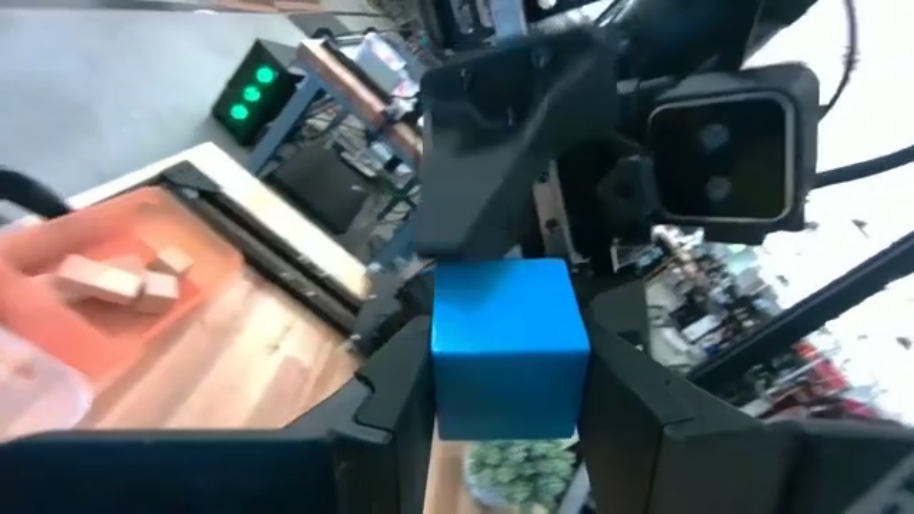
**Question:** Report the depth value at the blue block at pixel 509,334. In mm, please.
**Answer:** ~87 mm

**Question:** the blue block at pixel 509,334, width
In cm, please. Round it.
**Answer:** ~3 cm

